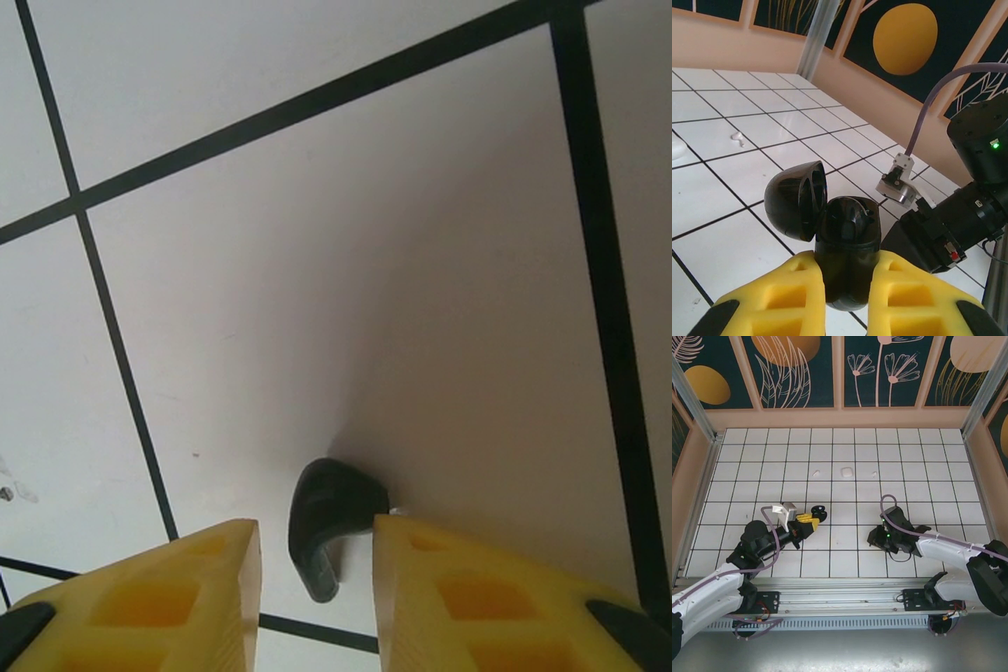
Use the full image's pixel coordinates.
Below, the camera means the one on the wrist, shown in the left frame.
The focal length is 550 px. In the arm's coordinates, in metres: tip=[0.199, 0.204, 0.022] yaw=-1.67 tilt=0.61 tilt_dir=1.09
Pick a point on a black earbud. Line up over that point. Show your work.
Black earbud: at (322, 511)
Spot straight below the gripper: (318, 544)
Gap right in the picture ~ 0.000 m
Gap up in the picture ~ 0.006 m
Picture right, in the arm's axes = (cos(yaw), sin(yaw)) = (cos(-1.67), sin(-1.67)) = (-0.099, -0.995)
Picture up, in the arm's axes = (-sin(yaw), cos(yaw)) = (0.995, -0.099)
Move = gap right * picture right + gap up * picture up = 0.000 * (-0.099, -0.995) + 0.006 * (0.995, -0.099) = (0.006, -0.001) m
Goal = tip + move = (0.199, 0.204) + (0.006, -0.001) = (0.205, 0.203) m
Length of the move = sqrt(0.006**2 + (-0.001)**2) = 0.006 m
Lined up before the move (within 0.02 m)? 0.006 < 0.02, so yes
